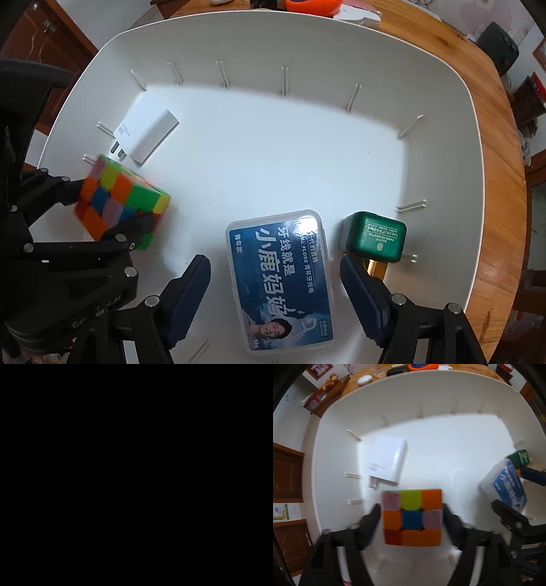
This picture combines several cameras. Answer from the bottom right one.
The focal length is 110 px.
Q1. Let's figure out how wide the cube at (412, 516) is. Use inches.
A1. 0.7 inches

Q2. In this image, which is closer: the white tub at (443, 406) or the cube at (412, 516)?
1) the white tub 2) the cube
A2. 2

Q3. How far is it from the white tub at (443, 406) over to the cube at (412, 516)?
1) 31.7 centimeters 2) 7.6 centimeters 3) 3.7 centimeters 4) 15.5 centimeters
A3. 4

